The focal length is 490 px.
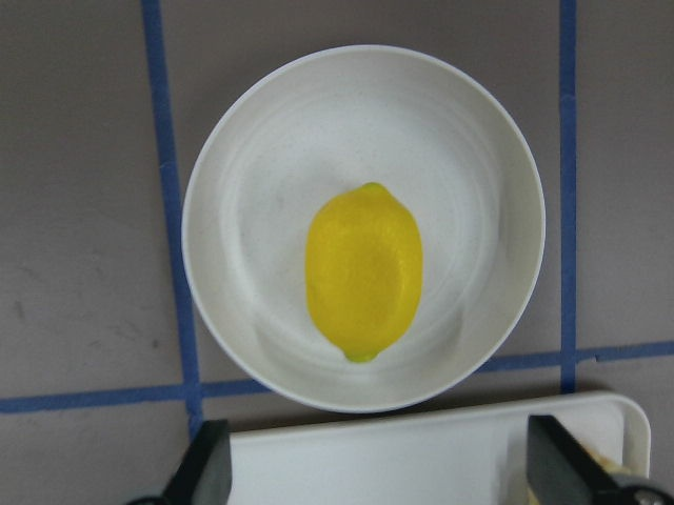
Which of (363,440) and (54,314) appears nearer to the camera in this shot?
(54,314)

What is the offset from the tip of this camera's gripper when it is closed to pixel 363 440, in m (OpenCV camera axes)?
(0.003, 0.057, 0.138)

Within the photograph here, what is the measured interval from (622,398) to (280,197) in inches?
9.72

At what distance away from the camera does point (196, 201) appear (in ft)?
0.858

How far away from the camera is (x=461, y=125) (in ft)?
0.869

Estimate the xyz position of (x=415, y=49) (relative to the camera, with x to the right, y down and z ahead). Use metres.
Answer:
(0.042, -0.111, 0.267)

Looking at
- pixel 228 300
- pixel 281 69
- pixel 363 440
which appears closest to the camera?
pixel 281 69

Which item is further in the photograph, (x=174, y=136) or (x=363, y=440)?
(x=363, y=440)

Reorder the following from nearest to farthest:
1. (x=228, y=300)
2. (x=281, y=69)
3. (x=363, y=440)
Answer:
1. (x=281, y=69)
2. (x=228, y=300)
3. (x=363, y=440)

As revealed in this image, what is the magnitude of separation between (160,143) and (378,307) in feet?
0.481

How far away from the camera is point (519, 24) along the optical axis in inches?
10.61

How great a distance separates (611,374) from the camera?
309 mm

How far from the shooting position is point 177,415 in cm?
28.8

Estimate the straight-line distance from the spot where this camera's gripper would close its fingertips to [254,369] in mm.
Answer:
124

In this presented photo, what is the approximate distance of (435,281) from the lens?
0.286 m

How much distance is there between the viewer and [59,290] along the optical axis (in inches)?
10.70

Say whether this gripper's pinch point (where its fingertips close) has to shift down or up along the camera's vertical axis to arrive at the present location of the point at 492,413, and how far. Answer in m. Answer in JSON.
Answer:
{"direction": "down", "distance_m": 0.042}

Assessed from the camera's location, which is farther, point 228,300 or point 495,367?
point 495,367

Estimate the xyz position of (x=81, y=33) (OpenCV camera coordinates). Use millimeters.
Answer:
(-134, -114, 253)

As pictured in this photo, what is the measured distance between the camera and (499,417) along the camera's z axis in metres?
0.305

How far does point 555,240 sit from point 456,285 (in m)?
0.066

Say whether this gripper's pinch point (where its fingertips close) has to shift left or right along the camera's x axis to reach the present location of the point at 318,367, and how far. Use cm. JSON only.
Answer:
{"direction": "left", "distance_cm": 2.4}

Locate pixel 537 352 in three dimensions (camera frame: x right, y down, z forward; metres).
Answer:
(0.123, 0.062, 0.303)

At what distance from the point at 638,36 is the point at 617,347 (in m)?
0.185

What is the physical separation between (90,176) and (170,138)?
0.048 metres

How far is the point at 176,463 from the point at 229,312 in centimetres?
10.2

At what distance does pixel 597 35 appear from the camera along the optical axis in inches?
10.80
